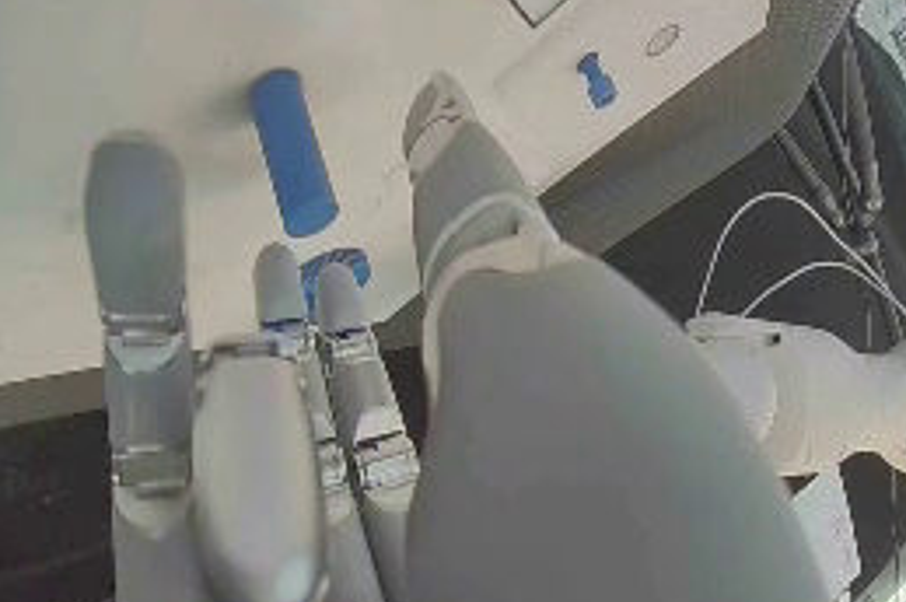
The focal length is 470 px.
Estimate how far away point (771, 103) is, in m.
0.458
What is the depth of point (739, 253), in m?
0.720
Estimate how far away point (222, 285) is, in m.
0.227
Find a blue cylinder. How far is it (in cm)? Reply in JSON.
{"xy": [302, 190], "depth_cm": 12.0}
